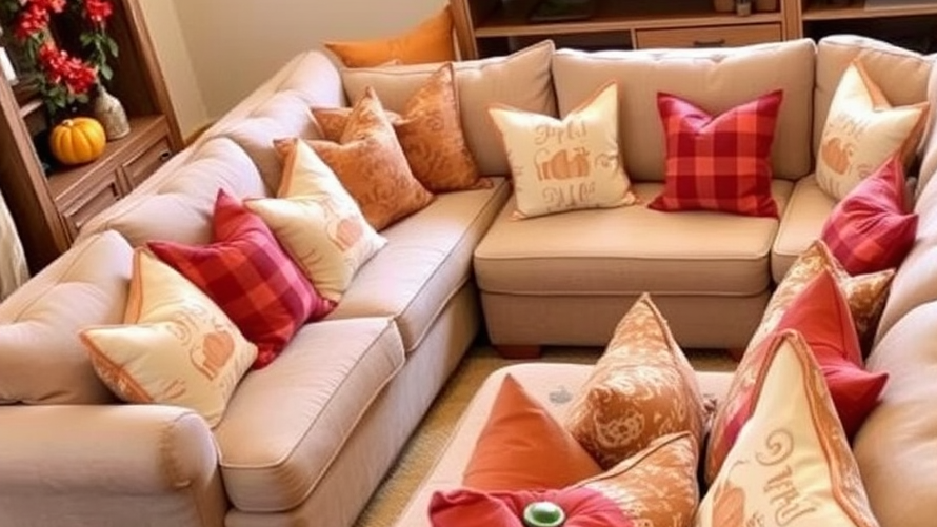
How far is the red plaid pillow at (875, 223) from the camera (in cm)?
271.7
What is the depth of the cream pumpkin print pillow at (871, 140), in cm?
334.8
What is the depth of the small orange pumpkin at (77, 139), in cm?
445.3
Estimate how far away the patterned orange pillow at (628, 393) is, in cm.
232.4
